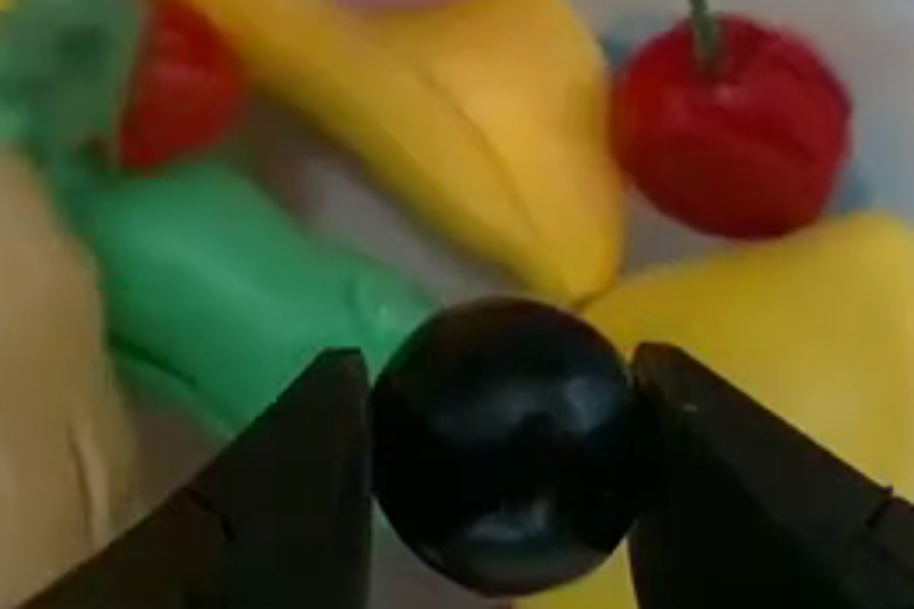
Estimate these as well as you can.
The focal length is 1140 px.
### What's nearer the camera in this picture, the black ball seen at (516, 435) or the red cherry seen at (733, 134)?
the black ball

